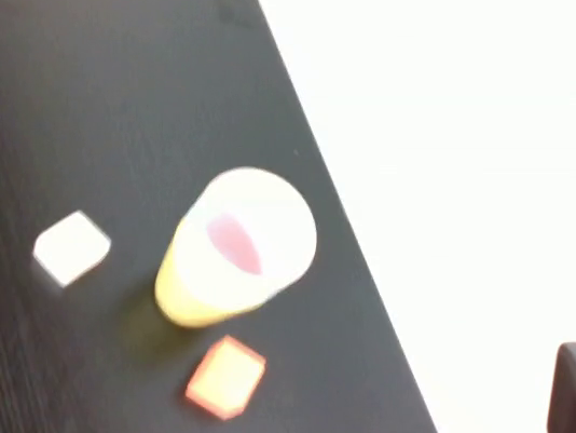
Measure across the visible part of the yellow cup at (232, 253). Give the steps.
True size ≈ 7.9 cm
Endpoints: (185, 217), (280, 290)
Size in pixels = √((280 - 185)² + (290 - 217)²) = 120 px
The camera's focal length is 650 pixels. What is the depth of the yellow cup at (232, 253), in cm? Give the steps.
Distance = focal length × true size / size in pixels = 650 × 7.9 / 120 = 42.8 cm
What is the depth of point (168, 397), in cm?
48.6
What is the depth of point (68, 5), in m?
0.581
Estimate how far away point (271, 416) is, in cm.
52.3
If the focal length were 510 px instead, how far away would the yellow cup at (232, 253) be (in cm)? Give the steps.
Distance = focal length × true size / size in pixels = 510 × 7.9 / 120 = 33.6 cm
